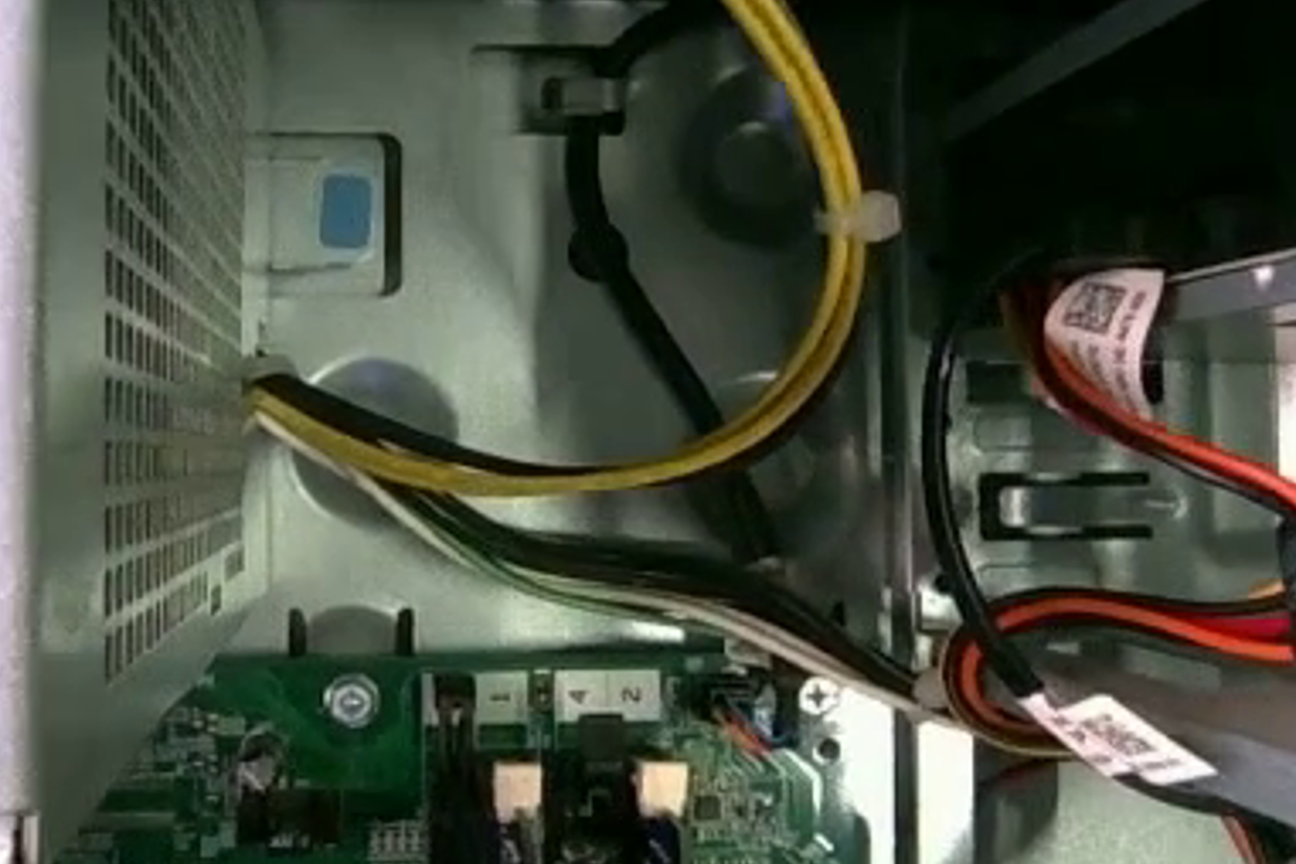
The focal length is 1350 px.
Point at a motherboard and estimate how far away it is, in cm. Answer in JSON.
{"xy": [318, 824], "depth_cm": 20.5}
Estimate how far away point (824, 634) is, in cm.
20.3
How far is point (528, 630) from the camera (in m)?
0.217
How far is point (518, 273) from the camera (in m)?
0.222
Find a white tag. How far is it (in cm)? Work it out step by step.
Location: (1097, 321)
Edges: (1044, 332), (1146, 343)
Apparent span = √((1146 - 1044)² + (343 - 332)²) = 103 px
Physical span ≈ 1.2 cm
Depth = focal length × physical span / apparent span = 1350 × 1.2 / 103 = 15.7 cm
